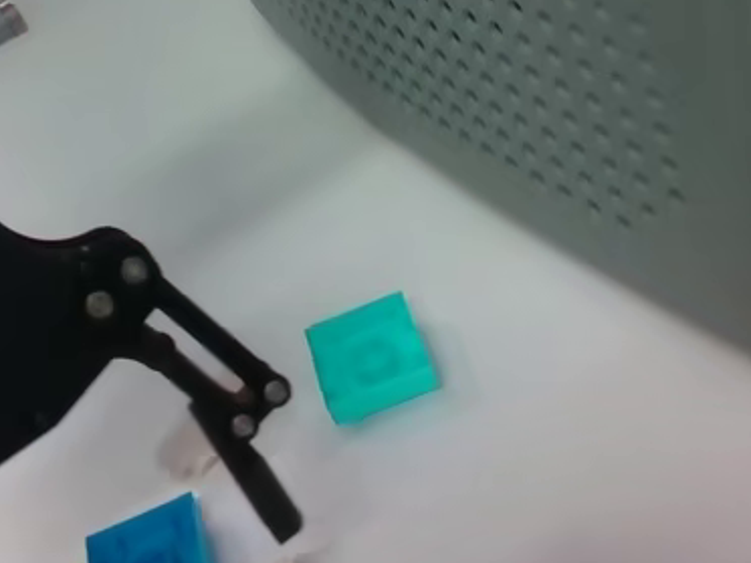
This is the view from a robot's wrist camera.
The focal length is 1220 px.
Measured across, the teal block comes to 3 cm.
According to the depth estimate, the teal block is 34 cm from the camera.
